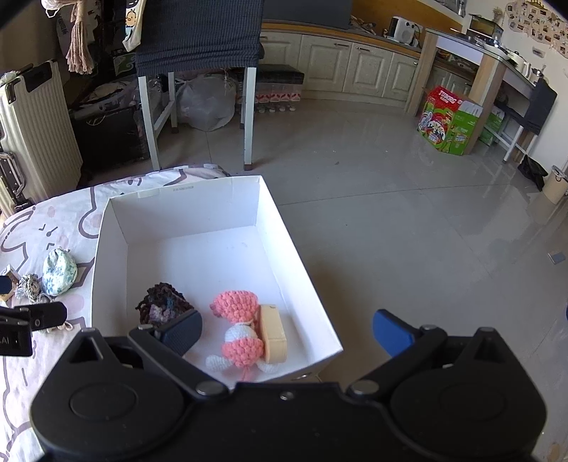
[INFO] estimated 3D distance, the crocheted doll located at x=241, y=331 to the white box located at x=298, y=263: 115 mm
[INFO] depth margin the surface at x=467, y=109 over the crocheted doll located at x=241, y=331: 767 mm
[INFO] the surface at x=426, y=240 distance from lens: 798 mm
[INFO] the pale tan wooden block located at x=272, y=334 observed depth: 324 mm
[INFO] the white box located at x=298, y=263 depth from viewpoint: 325 mm
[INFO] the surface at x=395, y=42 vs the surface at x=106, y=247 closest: The surface at x=106, y=247
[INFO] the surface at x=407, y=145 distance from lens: 1273 mm
